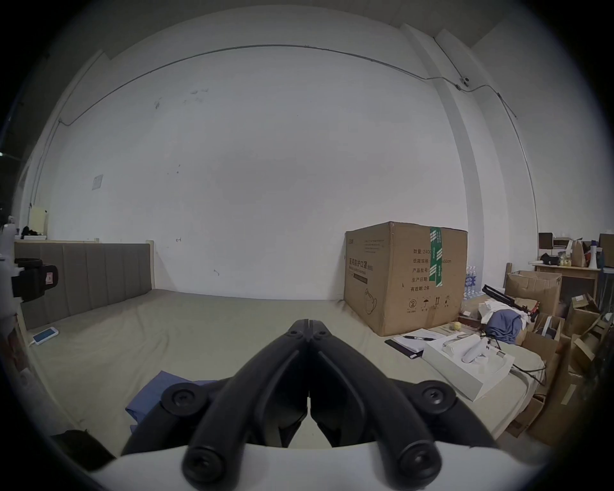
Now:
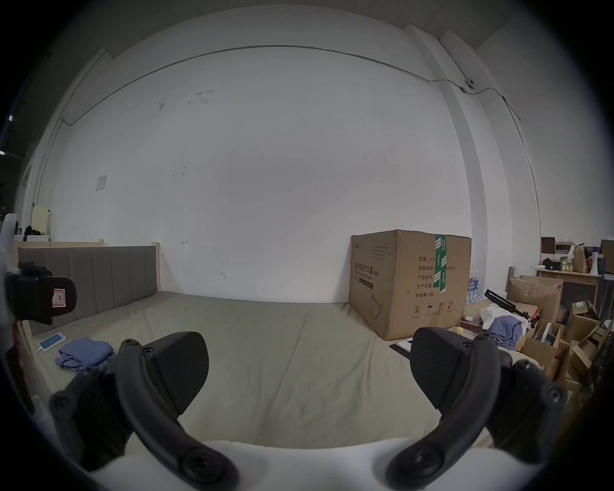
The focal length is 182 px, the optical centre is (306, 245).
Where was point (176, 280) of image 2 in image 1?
[170, 278]
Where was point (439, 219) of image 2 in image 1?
[434, 215]
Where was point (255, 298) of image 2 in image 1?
[249, 296]
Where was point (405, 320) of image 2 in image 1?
[401, 315]
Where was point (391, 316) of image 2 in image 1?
[386, 311]
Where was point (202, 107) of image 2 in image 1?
[197, 105]
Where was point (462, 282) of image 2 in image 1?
[459, 276]
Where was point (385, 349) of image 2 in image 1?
[380, 345]
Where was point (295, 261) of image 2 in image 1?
[288, 257]
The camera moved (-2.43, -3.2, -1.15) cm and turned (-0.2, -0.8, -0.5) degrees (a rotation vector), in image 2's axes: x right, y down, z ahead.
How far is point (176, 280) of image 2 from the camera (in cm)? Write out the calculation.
Match in image 1: (170, 278)
Lens distortion: too large to triangulate
Estimated depth ≈ 117.5 cm
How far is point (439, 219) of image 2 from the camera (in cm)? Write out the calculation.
Match in image 1: (434, 215)
Lens distortion: too large to triangulate
Estimated depth ≈ 140.9 cm
